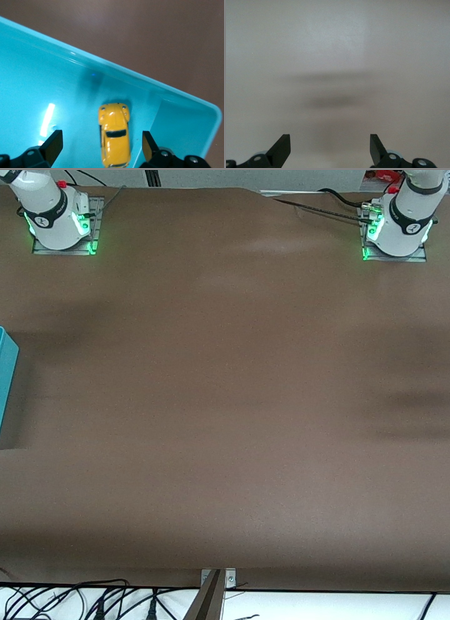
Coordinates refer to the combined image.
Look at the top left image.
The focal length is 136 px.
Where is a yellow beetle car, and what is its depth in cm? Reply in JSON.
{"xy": [114, 134], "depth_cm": 20.2}
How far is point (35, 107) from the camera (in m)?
0.21
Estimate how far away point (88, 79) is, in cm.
22.0
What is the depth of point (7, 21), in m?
0.12
